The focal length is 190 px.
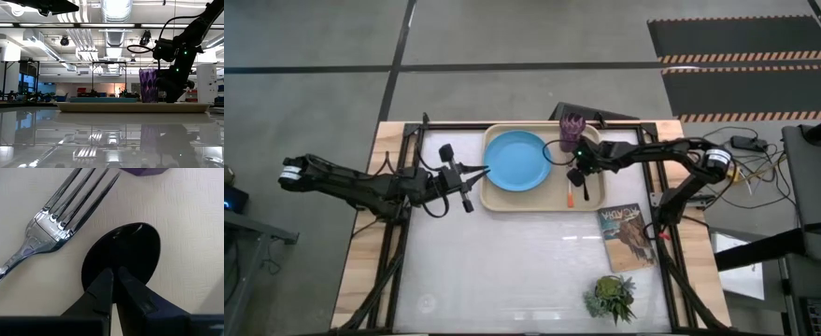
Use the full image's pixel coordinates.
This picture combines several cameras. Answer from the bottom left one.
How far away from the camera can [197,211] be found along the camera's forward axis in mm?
131

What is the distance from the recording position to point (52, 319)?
0.04m

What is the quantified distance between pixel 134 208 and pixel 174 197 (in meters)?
0.03

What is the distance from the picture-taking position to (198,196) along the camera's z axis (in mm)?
132

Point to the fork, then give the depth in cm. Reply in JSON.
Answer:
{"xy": [55, 219], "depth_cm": 11.3}

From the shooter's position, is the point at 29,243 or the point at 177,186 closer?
the point at 29,243

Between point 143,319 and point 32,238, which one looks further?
point 32,238

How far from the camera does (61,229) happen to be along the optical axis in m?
0.11

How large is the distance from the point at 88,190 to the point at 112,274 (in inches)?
2.28

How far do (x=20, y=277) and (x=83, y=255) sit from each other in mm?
39

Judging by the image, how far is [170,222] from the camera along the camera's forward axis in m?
0.13

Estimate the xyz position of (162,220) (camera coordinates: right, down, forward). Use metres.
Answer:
(0.033, -0.021, 0.125)

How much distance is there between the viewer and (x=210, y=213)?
132 mm

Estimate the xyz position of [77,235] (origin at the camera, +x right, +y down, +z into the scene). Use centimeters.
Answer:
(-2.2, -1.0, 11.4)

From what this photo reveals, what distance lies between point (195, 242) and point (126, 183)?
6.1cm

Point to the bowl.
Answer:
(117, 268)

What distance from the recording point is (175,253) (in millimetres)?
125

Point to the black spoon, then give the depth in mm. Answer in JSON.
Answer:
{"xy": [121, 256], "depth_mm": 112}

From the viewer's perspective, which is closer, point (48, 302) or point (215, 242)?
point (48, 302)

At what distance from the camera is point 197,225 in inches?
5.11
